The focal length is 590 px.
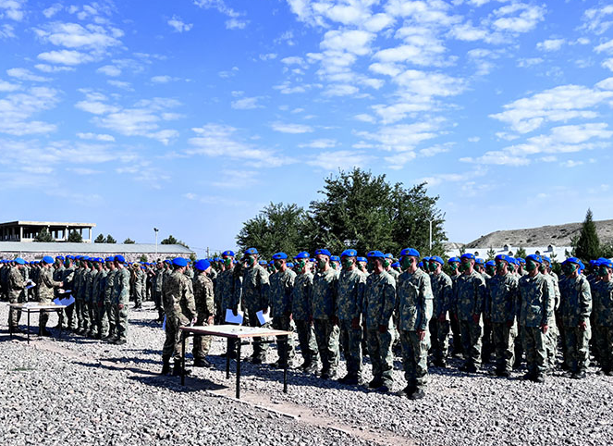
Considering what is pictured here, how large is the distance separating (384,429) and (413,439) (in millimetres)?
481

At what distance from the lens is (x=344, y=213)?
92.5ft

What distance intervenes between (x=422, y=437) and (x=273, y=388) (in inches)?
132

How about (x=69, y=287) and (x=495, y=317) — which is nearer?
(x=495, y=317)

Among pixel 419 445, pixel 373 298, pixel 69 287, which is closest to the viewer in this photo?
pixel 419 445

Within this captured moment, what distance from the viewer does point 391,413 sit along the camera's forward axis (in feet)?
26.0

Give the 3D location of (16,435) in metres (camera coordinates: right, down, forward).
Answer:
(-3.28, 2.41, 6.78)

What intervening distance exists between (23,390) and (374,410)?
5316 millimetres

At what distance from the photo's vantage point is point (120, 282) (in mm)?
14221

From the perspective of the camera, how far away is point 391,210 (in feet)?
98.8

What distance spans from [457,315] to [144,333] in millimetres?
9297

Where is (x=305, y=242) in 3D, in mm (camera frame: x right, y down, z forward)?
(-31, 1002, 29217)

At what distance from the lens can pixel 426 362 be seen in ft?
29.3

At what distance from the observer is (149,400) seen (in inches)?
338

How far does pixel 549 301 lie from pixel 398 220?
66.4ft

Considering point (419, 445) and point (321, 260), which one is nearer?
point (419, 445)

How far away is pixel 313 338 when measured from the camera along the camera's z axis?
37.8ft

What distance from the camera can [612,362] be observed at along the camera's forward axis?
1057 centimetres

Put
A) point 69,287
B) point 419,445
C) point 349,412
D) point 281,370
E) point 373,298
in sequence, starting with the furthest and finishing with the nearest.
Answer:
point 69,287
point 281,370
point 373,298
point 349,412
point 419,445

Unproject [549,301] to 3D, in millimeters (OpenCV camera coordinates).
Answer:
(4205, 1355, 9967)

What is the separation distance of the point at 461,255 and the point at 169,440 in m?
7.96

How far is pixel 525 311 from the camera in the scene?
33.1 ft

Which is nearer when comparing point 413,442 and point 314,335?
point 413,442
